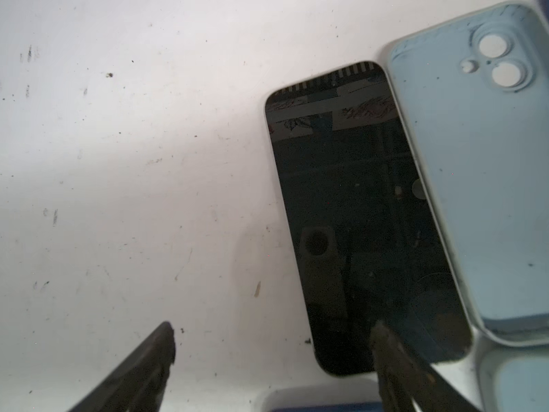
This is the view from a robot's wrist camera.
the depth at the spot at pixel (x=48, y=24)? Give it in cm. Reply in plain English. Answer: Close to 20.4 cm.
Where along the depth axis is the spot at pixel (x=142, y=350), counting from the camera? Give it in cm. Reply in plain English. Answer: Close to 7.7 cm.
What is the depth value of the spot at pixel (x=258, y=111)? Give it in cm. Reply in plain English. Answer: It's 15.0 cm away.
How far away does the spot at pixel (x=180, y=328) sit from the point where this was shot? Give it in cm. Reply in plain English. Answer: It's roughly 13.6 cm from the lens.
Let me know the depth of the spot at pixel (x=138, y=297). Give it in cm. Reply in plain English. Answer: Roughly 14.4 cm from the viewpoint.
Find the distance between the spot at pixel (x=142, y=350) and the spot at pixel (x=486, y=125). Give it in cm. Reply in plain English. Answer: Straight line: 18.3 cm.
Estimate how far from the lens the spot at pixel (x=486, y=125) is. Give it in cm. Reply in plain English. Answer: I'd say 12.3 cm.
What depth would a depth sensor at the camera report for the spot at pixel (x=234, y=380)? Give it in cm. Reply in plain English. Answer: Depth: 12.6 cm.
